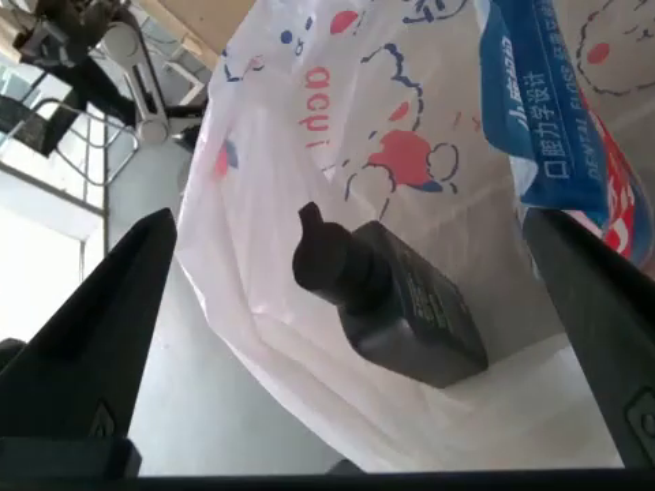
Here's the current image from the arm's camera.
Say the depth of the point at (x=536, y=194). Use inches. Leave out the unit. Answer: 6
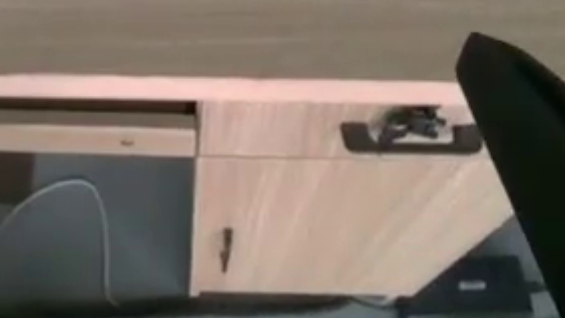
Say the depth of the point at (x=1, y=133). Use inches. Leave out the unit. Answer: 19
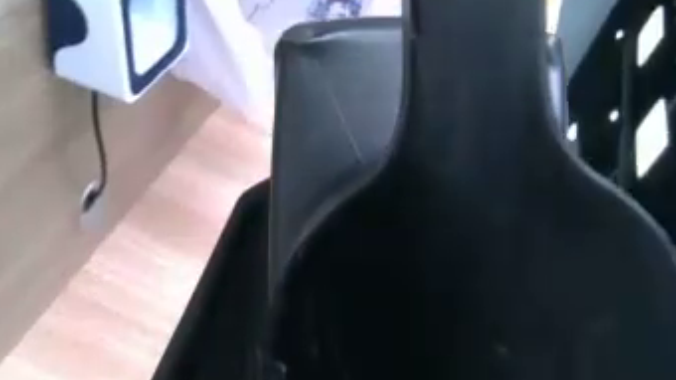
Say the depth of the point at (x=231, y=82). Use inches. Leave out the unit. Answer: 25
